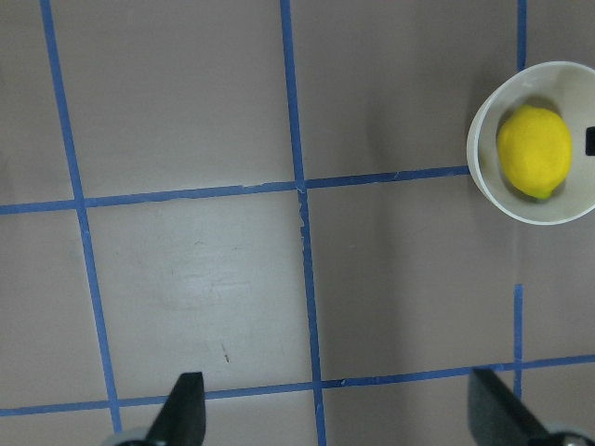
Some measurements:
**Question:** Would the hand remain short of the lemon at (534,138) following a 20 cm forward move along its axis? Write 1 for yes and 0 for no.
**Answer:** 1

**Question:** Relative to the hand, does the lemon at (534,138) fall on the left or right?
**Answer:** Right.

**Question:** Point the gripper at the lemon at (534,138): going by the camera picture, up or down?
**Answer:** Up.

